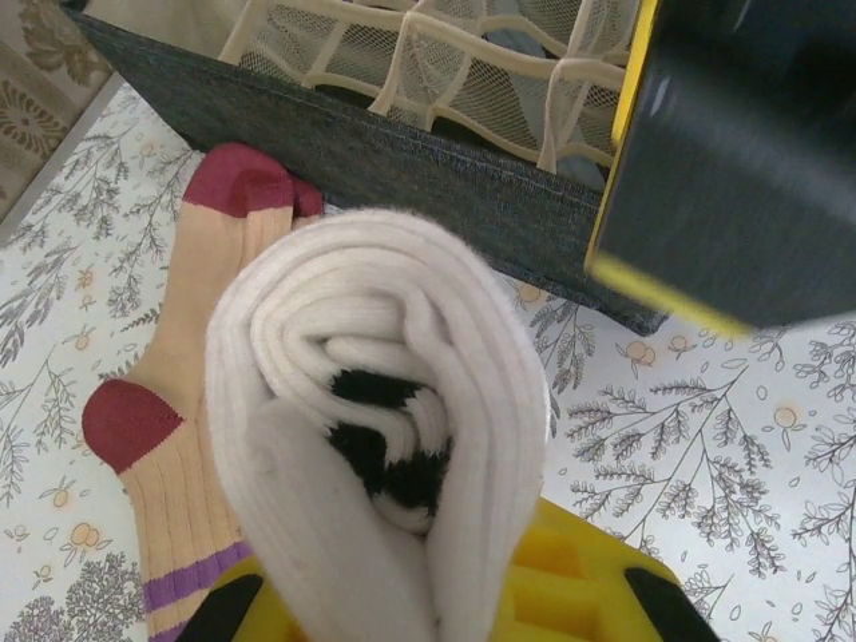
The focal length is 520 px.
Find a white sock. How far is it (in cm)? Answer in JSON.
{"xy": [367, 328], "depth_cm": 6.4}
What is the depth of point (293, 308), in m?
0.064
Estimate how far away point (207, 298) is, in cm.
29.0
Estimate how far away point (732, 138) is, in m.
0.068
